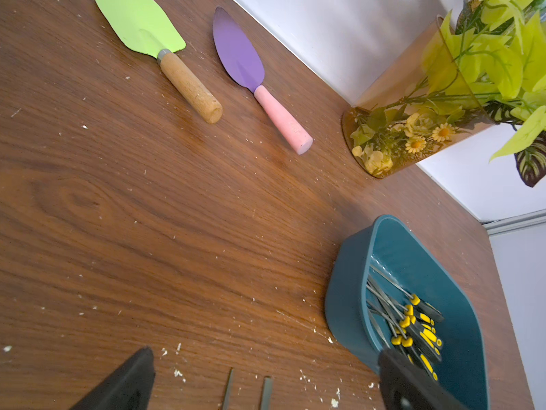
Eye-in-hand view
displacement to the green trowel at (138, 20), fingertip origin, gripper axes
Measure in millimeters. left: 136 / up: 159 / forward: 256
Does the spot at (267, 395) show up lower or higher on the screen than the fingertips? lower
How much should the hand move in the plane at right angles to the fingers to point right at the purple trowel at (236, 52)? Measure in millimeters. left: 37 / up: 141
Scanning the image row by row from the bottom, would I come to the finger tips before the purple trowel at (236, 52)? yes
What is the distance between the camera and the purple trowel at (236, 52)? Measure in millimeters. 318
